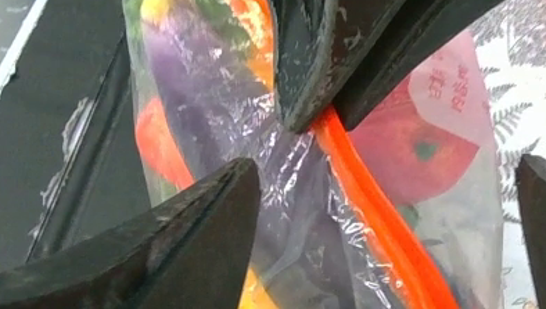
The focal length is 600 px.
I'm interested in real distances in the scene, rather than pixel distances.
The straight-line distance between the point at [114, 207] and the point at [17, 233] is 2.1in.
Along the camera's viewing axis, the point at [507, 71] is 17.3in out.
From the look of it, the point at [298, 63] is 6.2in from the camera.
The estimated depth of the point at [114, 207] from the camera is 15.6in.
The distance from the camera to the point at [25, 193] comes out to 15.7in.
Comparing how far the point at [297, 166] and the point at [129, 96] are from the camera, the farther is the point at [129, 96].
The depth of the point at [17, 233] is 15.3in.
